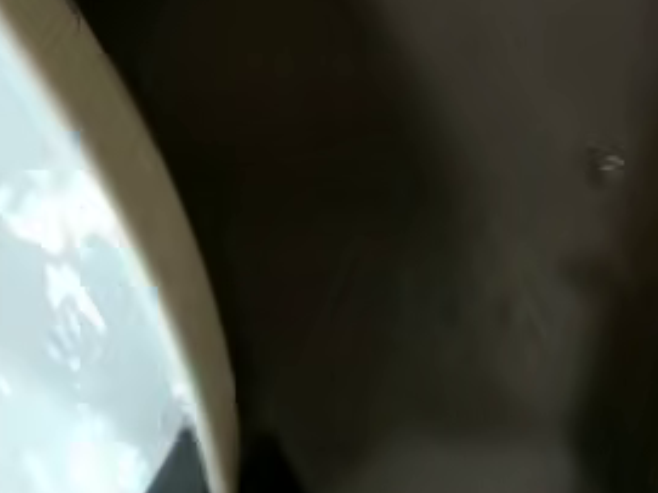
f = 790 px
Prompt: Which of the spot at pixel (574, 40) and the spot at pixel (421, 377) is the camera farther from?
Response: The spot at pixel (421, 377) is farther.

Prompt: How far would I have to move to get from the spot at pixel (421, 377) to the spot at pixel (600, 100) in a straight line? I need it in meters.
Response: Around 0.04 m.

Prompt: Could you tell me how far apart the spot at pixel (574, 40) and the spot at pixel (426, 372) really are? I need it in meters.
Response: I get 0.04 m.

Prompt: How far would I have to move to get from the spot at pixel (382, 389) to the spot at pixel (122, 360) in a straight line? I need it in meters.
Response: Just about 0.03 m.

Prompt: Verify: the spot at pixel (600, 100) has smaller depth from the camera than the spot at pixel (426, 372). Yes or no?
Response: yes

Prompt: Which is the closer of the two, the spot at pixel (348, 66) or the spot at pixel (382, 389)?
Response: the spot at pixel (348, 66)

Prompt: Estimate the distance between the camera and the spot at pixel (122, 360). I need it in meters.
Response: Around 0.09 m.

